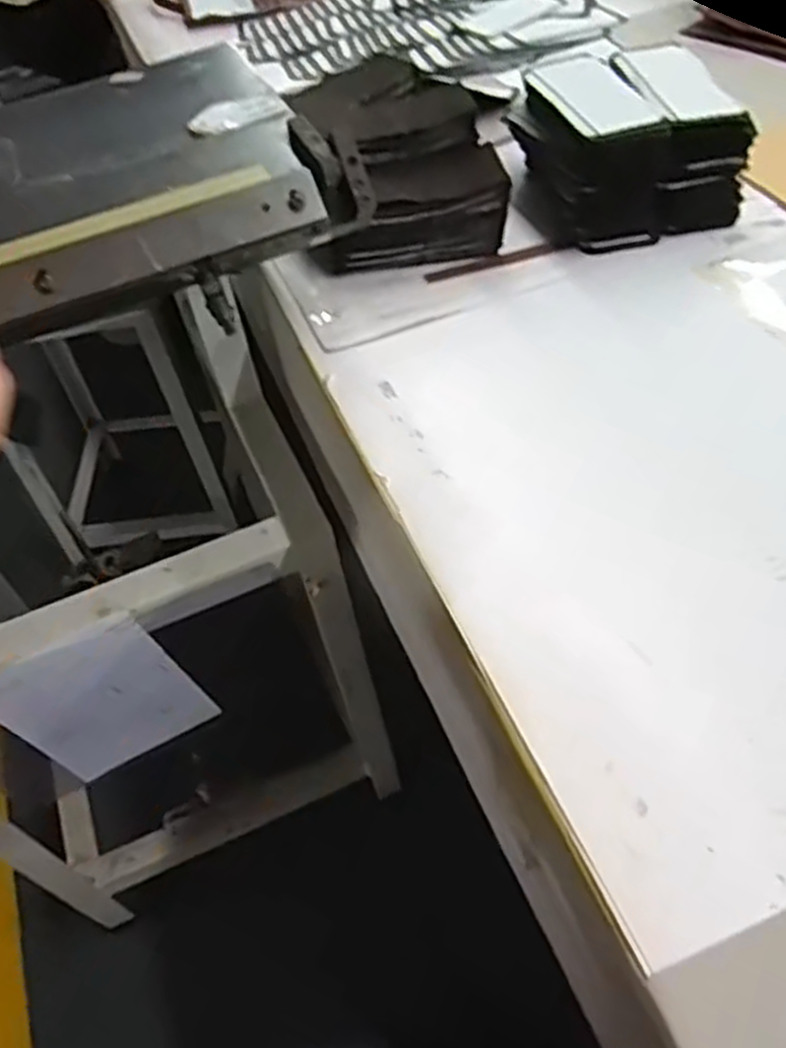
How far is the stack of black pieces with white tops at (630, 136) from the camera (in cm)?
71.1
